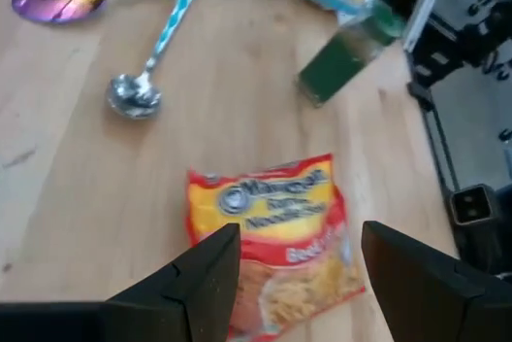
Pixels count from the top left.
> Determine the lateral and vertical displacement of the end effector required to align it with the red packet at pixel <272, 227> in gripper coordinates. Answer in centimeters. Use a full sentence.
The gripper should go 0.9 cm to the left and 4.5 cm down.
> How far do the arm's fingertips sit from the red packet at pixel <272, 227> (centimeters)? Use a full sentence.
Measured at the fingertips, my distance to the red packet at pixel <272, 227> is 9.6 cm.
